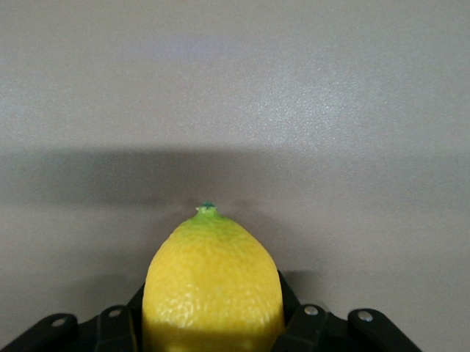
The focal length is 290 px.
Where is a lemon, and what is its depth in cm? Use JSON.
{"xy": [213, 295], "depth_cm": 10.2}
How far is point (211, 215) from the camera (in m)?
0.13
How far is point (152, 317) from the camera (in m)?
0.10
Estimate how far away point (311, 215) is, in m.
0.15
